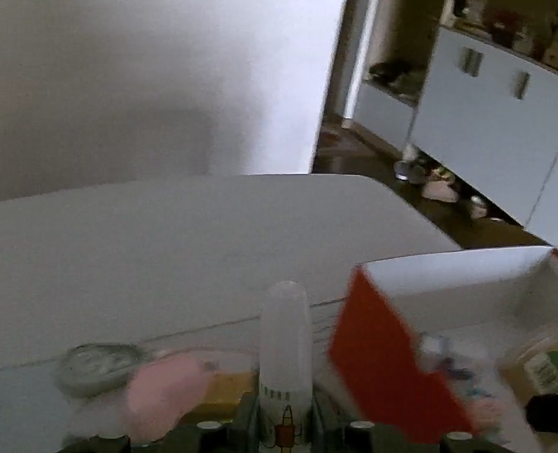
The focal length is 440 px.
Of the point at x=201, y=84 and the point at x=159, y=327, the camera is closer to the point at x=159, y=327.
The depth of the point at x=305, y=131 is 1431 mm.
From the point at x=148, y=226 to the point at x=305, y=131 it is 1007 mm.
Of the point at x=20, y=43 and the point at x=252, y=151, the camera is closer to the point at x=20, y=43.
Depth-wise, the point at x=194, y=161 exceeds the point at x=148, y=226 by 813 mm.
